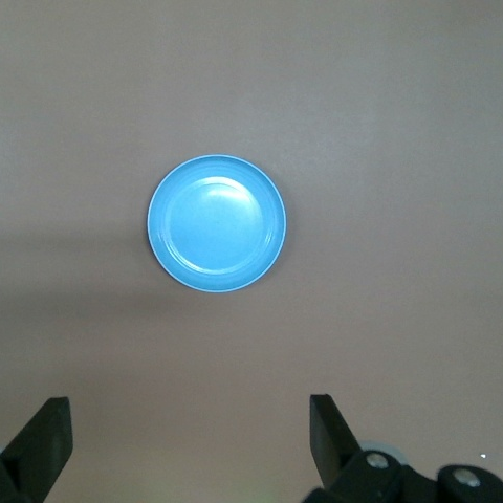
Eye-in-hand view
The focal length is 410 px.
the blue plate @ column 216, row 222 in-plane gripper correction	1.3 cm right, 5.4 cm up
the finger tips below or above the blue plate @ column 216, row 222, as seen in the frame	below
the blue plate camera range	59.8 cm
